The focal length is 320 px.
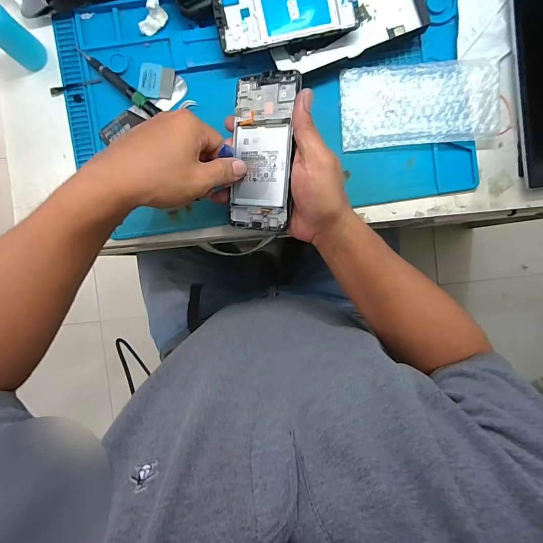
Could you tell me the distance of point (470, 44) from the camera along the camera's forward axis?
0.380m

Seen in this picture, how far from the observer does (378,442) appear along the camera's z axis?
0.233 meters

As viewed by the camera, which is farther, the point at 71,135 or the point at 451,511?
the point at 71,135

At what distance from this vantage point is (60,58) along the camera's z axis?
38.5 cm

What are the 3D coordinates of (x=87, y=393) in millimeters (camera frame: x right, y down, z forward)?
(-658, 436, 1141)

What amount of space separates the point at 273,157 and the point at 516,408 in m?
0.317

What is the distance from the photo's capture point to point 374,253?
0.331 m

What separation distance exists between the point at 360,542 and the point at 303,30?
45.2 cm

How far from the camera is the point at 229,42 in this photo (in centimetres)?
35.7

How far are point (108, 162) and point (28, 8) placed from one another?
296mm

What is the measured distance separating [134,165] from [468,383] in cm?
36.1

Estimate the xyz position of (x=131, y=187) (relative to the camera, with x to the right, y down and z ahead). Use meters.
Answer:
(-0.114, -0.068, 0.259)

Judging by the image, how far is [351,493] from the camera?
20.2 centimetres

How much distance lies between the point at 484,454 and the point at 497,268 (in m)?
1.201

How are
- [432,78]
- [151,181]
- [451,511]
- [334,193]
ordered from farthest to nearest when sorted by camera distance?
[432,78] → [334,193] → [151,181] → [451,511]

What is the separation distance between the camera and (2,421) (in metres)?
0.247

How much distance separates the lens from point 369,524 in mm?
187

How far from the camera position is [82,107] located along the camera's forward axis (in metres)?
0.388

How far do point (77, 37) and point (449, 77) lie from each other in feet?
1.461

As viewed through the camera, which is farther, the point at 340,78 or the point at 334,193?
the point at 340,78

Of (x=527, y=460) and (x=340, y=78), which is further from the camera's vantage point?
(x=340, y=78)

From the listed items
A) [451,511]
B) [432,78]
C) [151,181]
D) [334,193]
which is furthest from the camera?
[432,78]

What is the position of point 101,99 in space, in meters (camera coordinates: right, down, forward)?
(-0.206, -0.209, 0.388)
